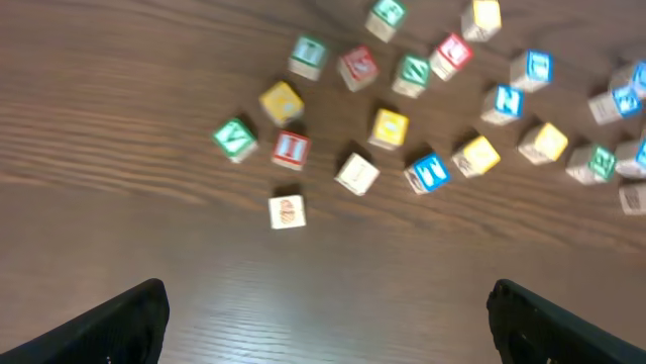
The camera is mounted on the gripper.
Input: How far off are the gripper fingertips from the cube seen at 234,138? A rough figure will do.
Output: It's 10 inches.
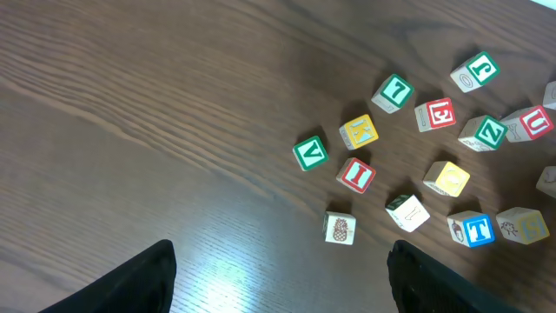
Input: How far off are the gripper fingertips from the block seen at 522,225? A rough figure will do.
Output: It's 14 inches.
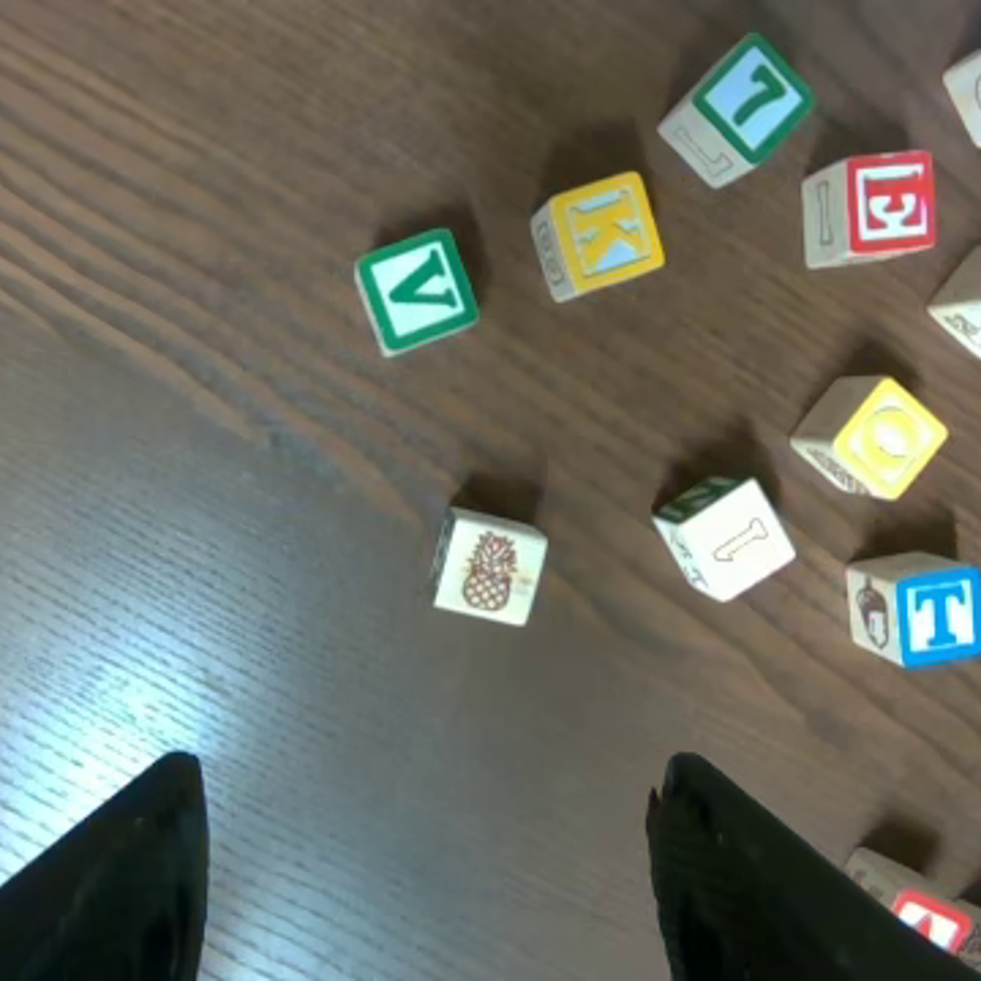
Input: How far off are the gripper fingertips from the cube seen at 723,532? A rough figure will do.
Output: It's 8 inches.
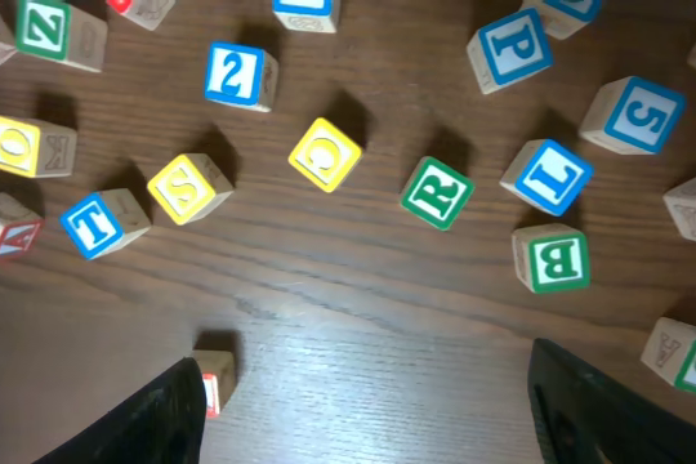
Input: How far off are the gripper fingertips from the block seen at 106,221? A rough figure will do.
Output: It's 8 inches.
